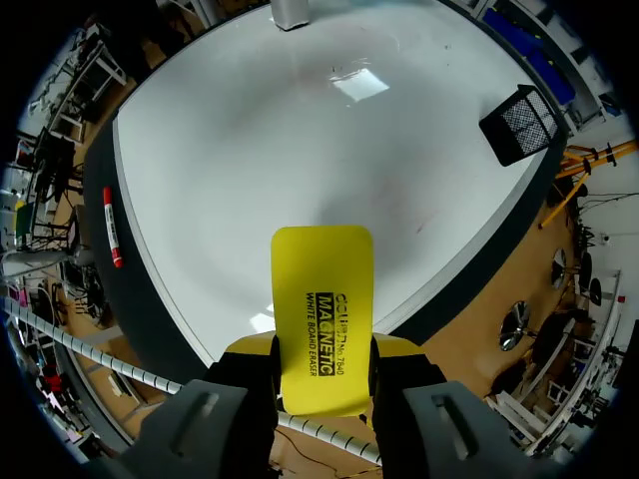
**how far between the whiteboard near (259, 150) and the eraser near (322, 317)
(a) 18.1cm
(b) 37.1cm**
a

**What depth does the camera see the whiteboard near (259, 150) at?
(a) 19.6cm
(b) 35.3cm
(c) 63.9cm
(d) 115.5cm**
a

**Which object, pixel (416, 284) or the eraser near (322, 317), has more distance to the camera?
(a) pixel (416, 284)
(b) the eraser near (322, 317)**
a

